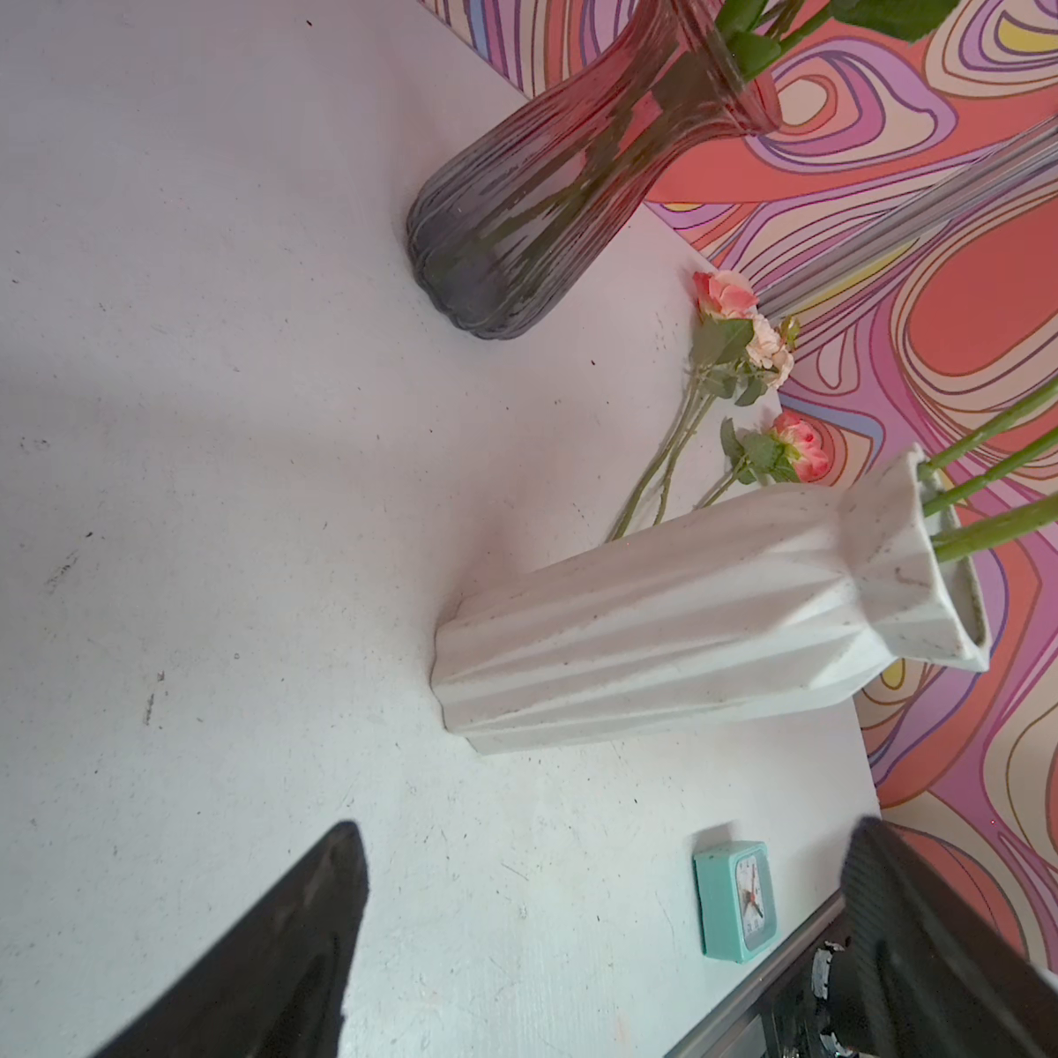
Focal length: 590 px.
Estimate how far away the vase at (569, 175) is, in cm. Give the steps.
Real size ~ 20.7 cm
Endpoints: (426, 291), (726, 49)
Size in the image = sqrt((726 - 426)**2 + (291 - 49)**2) = 385 px
Distance = focal length * real size / size in the image = 590 * 20.7 / 385 = 31.7 cm
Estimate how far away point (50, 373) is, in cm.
22.1
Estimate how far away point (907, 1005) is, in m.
0.08
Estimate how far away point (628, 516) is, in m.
0.47
